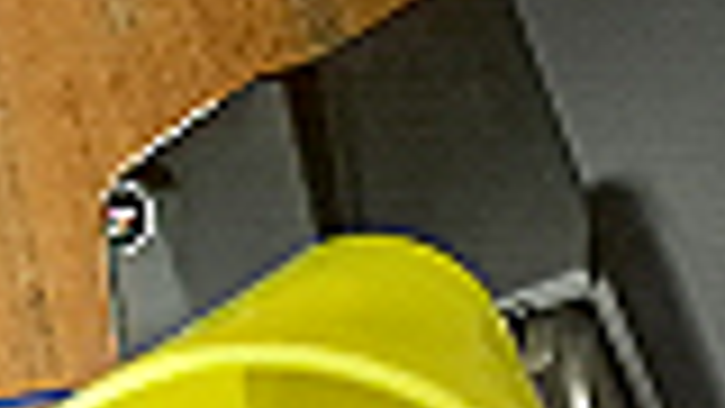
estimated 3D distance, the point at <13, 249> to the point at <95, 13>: 15 inches
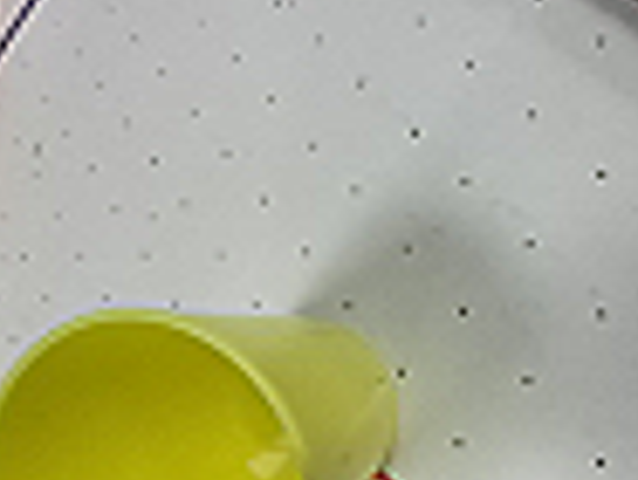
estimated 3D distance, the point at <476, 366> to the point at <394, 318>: 1 inch
